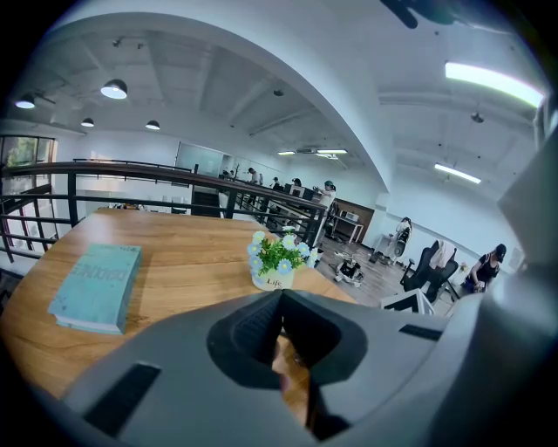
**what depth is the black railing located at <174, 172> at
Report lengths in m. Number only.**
0.710

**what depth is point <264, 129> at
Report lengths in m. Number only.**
4.349

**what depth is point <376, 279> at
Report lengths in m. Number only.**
2.089

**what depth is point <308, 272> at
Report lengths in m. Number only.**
0.510

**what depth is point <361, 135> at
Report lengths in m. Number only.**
1.557

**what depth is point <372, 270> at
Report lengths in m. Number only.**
2.465

